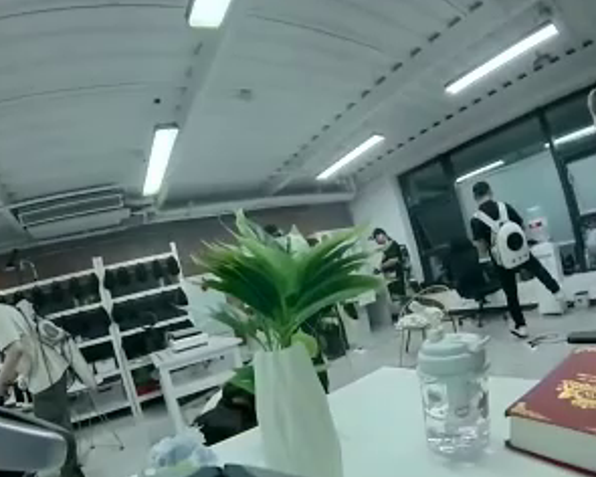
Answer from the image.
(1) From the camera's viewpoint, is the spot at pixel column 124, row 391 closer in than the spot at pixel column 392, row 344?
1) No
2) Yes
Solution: 2
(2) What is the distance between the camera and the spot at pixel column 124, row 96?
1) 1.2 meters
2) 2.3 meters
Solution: 2
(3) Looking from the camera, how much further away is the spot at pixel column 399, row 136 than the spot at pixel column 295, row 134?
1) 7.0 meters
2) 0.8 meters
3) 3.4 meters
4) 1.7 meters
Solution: 2
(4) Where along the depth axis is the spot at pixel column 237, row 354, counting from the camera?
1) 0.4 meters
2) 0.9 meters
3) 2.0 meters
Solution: 3
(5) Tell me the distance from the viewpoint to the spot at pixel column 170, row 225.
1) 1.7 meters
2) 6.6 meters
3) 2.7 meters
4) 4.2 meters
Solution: 4
